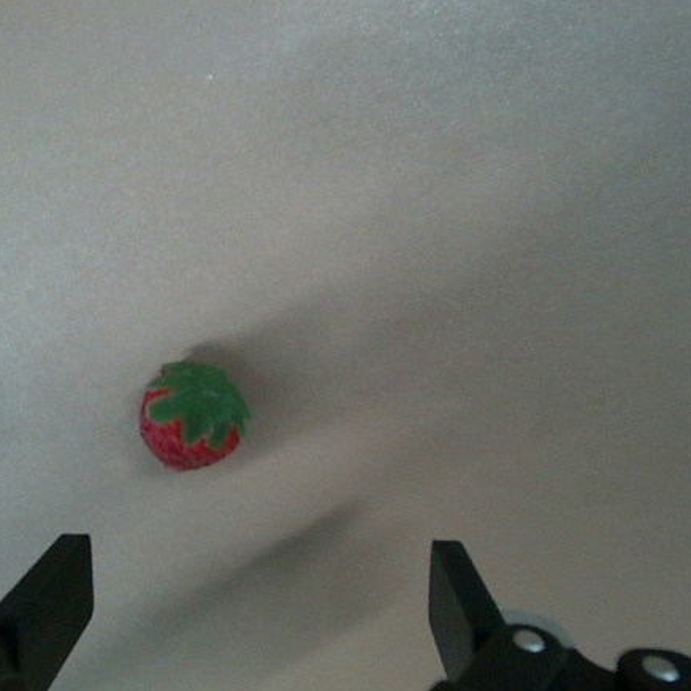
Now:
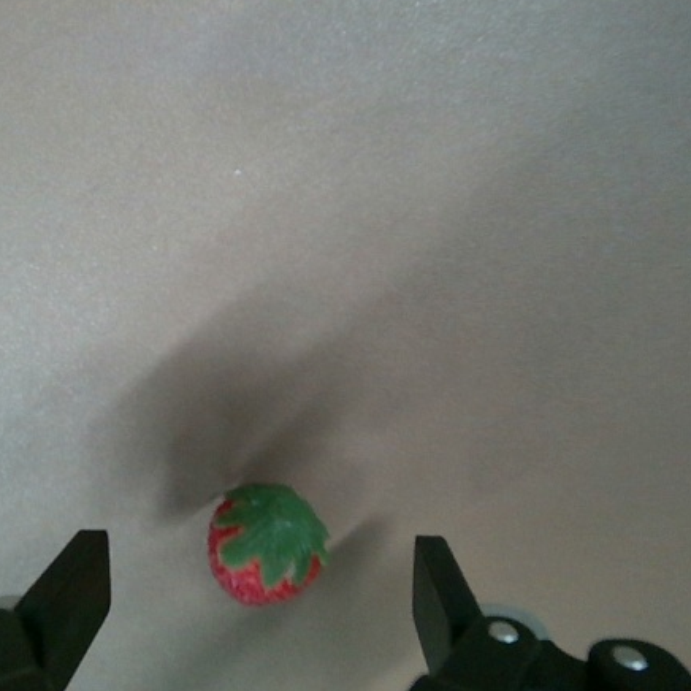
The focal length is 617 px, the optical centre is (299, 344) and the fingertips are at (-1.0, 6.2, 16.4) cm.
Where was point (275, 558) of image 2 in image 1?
[196, 420]
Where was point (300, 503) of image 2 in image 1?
[227, 382]
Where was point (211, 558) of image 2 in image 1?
[141, 416]
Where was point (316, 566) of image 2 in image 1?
[233, 438]
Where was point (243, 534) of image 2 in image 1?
[171, 396]
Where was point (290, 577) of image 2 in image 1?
[208, 439]
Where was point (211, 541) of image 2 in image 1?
[143, 401]
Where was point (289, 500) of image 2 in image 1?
[217, 376]
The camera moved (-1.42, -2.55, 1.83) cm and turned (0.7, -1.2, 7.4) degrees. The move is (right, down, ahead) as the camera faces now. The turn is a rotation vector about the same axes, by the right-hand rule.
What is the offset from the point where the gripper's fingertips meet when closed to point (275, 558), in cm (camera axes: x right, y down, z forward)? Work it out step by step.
Same point in image 1: (196, 420)
Lens distortion: small
Corrected for the turn = (196, 420) rotated by (-0.7, 1.2, -7.4) degrees = (220, 439)
Shift in y = 439 - 558 = -119 px
Pixels from centre = 439 - 344 = 95 px
Depth = (focal length * move down - pixels from centre * move ahead) / shift = (617 * (-2.55) - 95 * 1.83) / (-119) = (-1573.35 - 173.85) / (-119) = -1747.2 / (-119) = 14.7 cm
Right of the camera = (x - centre x) * depth / focal length = (275 - 299) * 14.7 / 617 = -0.6 cm
Down from the camera = (y - centre y) * depth / focal length = (558 - 344) * 14.7 / 617 = 5.1 cm
From the fingertips = (right, down, depth) - fingertips = (-0.6, 5.1, 14.7) - (-1.0, 6.2, 16.4) = (0.4, -1.1, -1.7) cm
Between the fingers? maybe
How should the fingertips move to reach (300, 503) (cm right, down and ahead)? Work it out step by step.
Same point in image 1: (227, 382)
Lens distortion: small
Corrected for the turn = (227, 382) rotated by (-0.7, 1.2, -7.4) degrees = (246, 398)
Shift in y = 398 - 503 = -105 px
Pixels from centre = 398 - 344 = 54 px
Depth = (focal length * move down - pixels from centre * move ahead) / shift = (617 * (-2.55) - 54 * 1.83) / (-105) = (-1573.35 - 98.82) / (-105) = -1672.17 / (-105) = 15.9 cm
Right of the camera = (x - centre x) * depth / focal length = (300 - 299) * 15.9 / 617 = 0.0 cm
Down from the camera = (y - centre y) * depth / focal length = (503 - 344) * 15.9 / 617 = 4.1 cm
From the fingertips = (right, down, depth) - fingertips = (0.0, 4.1, 15.9) - (-1.0, 6.2, 16.4) = (1.0, -2.1, -0.5) cm
Between the fingers? no
